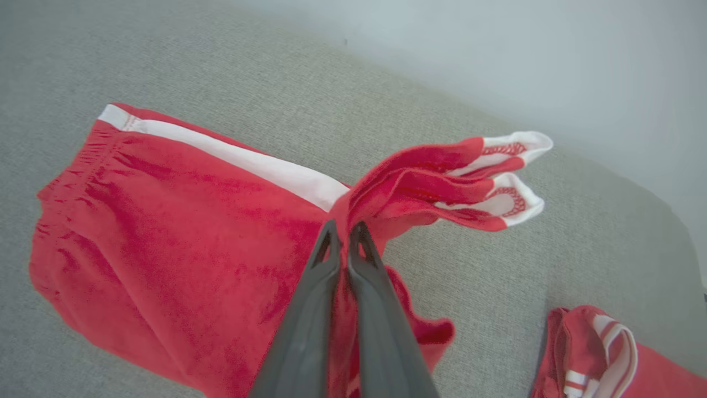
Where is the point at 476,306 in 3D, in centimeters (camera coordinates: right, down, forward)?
(9.6, 6.7, 20.7)

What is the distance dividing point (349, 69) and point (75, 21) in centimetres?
27.4

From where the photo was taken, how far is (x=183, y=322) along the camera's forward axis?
0.15 metres

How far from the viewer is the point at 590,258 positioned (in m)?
0.24

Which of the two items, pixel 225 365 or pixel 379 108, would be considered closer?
pixel 225 365

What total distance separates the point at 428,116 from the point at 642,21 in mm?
267

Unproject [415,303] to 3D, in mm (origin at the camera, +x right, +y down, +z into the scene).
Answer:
(47, 62, 200)

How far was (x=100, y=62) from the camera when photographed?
0.23m

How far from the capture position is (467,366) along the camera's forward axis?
0.633ft

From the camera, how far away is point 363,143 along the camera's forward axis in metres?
0.24

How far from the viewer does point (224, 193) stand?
175 mm

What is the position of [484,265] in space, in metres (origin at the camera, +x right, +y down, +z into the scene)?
(0.108, 0.037, 0.220)

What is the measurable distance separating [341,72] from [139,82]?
0.18 meters

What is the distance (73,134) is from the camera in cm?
20.2

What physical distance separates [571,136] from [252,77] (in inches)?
18.60

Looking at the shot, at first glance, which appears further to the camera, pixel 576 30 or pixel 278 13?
pixel 278 13

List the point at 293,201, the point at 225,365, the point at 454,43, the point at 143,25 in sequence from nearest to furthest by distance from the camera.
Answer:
the point at 225,365 → the point at 293,201 → the point at 143,25 → the point at 454,43

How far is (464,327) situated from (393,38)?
39.8 cm

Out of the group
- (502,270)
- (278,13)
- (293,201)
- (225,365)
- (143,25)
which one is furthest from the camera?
(278,13)

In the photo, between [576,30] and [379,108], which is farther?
[576,30]

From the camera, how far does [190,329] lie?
0.491 feet

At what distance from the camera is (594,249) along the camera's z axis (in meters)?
0.25

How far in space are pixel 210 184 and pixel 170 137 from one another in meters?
0.05
